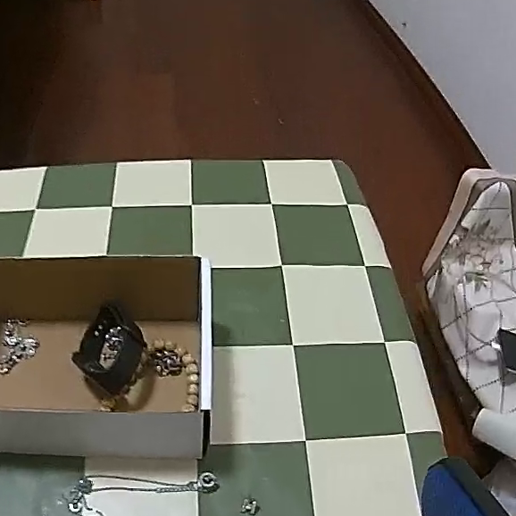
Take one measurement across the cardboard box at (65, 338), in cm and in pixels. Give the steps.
Physical size ≈ 13.6 cm
Edges: (65, 258), (65, 454)
Size in pixels = 454 - 258 = 196 px
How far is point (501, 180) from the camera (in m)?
0.738
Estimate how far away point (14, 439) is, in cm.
34.1
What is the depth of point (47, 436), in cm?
33.5
